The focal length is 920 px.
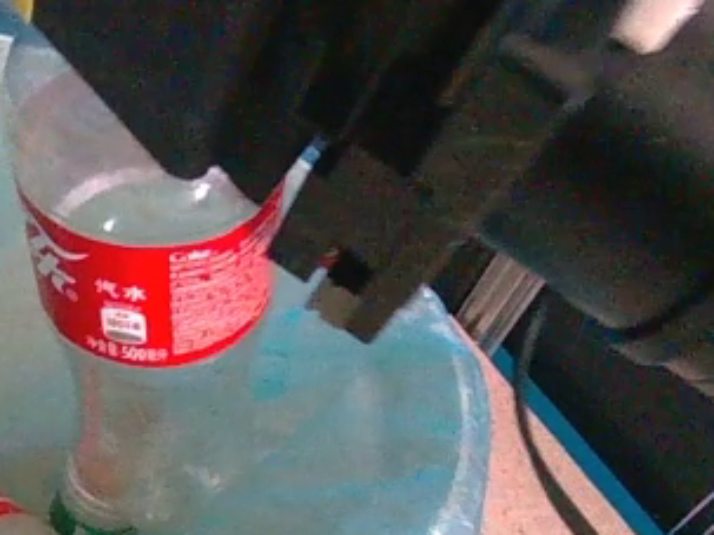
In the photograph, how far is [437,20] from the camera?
110 mm

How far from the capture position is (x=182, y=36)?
0.399 ft

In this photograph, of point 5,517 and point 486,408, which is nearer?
point 486,408

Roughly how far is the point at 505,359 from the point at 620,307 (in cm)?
76.1

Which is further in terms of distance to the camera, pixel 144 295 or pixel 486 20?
pixel 144 295

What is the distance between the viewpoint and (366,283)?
0.130 meters

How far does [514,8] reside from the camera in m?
0.105

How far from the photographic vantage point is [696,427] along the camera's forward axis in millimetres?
768

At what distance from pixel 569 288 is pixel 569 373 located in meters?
0.737

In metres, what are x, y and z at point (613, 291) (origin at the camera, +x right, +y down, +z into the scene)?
(0.037, 0.004, 0.137)

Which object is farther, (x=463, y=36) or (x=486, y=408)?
(x=486, y=408)

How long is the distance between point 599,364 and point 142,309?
2.258 feet

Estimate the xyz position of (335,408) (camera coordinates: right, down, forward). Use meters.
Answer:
(-0.008, 0.051, 0.327)

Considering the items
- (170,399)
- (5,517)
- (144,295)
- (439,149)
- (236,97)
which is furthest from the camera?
(5,517)

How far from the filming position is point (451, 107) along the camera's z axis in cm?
11.2

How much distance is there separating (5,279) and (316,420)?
15.3 cm

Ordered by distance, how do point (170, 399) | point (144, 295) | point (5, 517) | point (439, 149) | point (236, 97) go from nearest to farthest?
point (439, 149)
point (236, 97)
point (144, 295)
point (170, 399)
point (5, 517)

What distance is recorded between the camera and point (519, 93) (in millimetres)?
97

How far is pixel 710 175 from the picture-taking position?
0.122m

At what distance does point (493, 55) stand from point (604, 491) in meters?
0.754

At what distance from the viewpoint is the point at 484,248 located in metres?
0.852

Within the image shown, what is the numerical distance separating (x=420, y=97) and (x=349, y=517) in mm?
195

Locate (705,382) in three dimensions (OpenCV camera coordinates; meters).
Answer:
(0.052, 0.018, 0.143)
